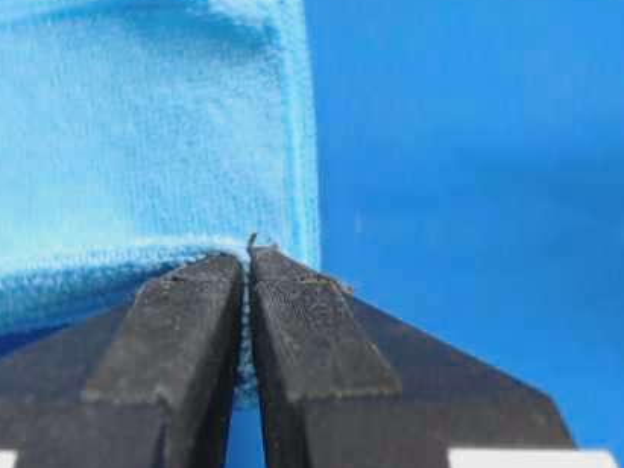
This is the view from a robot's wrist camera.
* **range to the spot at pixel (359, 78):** 23.8 centimeters.
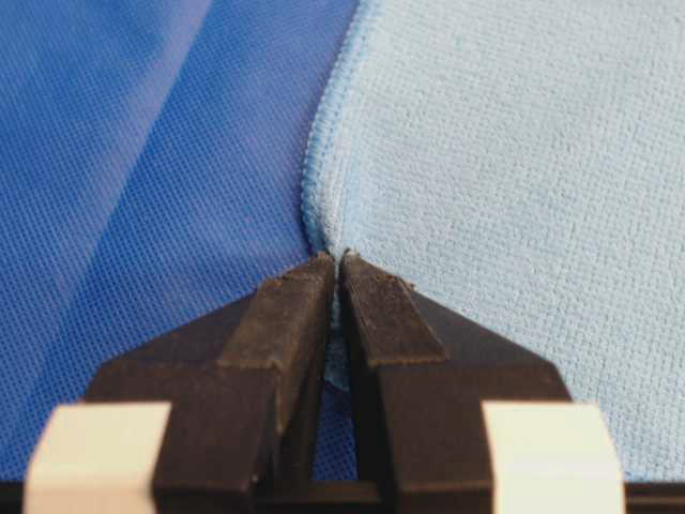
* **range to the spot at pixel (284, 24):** 16.9 centimeters.
